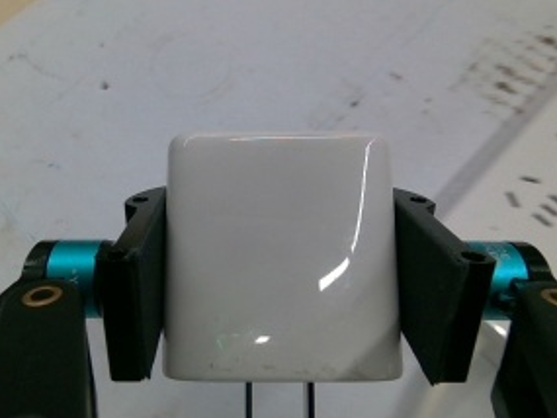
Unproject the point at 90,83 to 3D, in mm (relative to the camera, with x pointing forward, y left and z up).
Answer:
(255, 117, 79)

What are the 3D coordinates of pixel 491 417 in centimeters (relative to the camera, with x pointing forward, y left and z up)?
(19.0, -9.1, -9.0)

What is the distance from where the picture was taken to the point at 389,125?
0.826 ft

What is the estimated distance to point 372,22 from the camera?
28.4 centimetres

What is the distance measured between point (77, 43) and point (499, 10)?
276mm

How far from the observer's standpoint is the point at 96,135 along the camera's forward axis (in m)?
0.24

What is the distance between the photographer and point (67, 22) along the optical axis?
27.6 centimetres

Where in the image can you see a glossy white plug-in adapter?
(282, 260)

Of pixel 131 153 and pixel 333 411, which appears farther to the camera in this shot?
pixel 131 153

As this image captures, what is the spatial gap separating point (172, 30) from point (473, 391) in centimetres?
26.6

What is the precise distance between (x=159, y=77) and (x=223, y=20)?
0.06m

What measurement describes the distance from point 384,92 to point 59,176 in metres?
0.20

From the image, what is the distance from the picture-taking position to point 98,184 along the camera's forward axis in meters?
0.23

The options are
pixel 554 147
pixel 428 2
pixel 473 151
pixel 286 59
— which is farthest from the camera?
pixel 428 2

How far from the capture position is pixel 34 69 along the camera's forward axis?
25.8cm

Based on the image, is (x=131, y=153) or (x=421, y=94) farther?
(x=421, y=94)

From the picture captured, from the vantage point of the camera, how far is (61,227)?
216 millimetres

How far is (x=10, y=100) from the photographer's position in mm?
248
